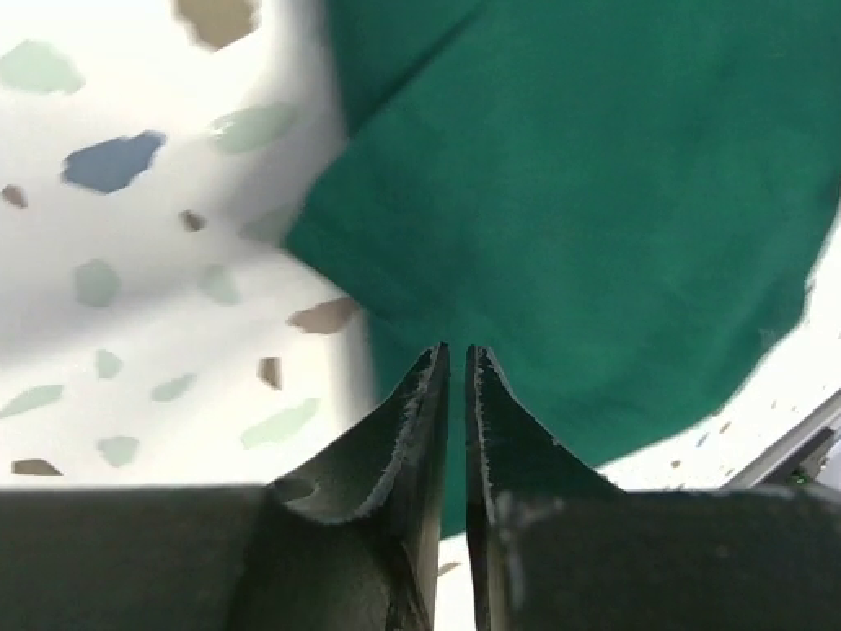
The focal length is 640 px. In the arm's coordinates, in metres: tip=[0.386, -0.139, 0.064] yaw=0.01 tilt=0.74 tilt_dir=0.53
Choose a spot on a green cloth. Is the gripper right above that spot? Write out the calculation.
Green cloth: at (608, 52)
Spot straight below the gripper: (370, 278)
Error right in the image ≈ 0.082 m
Error up in the image ≈ 0.053 m
Image right, in the arm's axes = (cos(yaw), sin(yaw)) = (cos(0.01), sin(0.01)) = (1.000, 0.010)
Image up, in the arm's axes = (-sin(yaw), cos(yaw)) = (-0.010, 1.000)
Move = error right × image right + error up × image up = 0.082 × (1.000, 0.010) + 0.053 × (-0.010, 1.000) = (0.081, 0.054) m
Goal = tip + move = (0.386, -0.139) + (0.081, 0.054) = (0.467, -0.085) m
Length of the move = √(0.081² + 0.054²) = 0.097 m
Lined up (within 0.02 m)? 0.097 ≥ 0.02, so no
